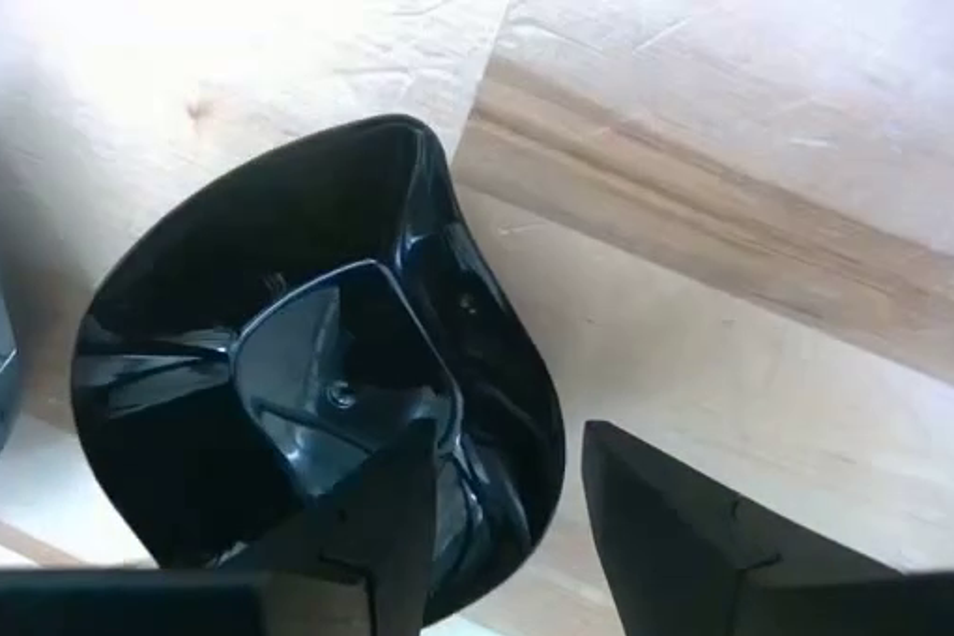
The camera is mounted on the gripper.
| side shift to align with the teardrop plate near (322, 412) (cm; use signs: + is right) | -3.4 |
